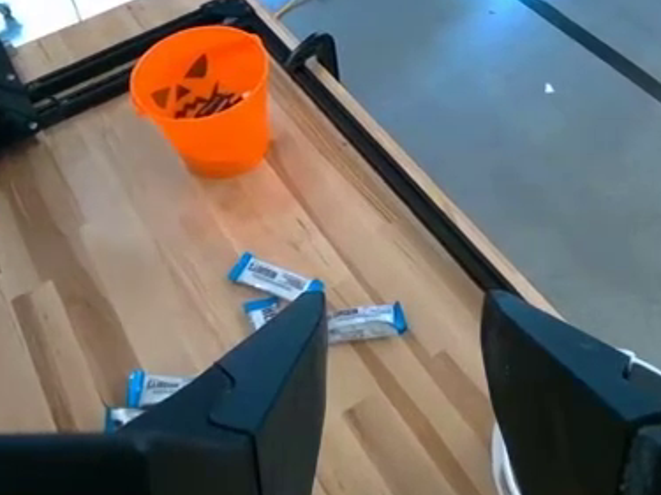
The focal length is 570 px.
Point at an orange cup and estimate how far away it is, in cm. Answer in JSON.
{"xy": [200, 74], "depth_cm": 68.4}
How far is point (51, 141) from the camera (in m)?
0.713
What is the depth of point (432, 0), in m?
2.230
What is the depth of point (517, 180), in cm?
172.9
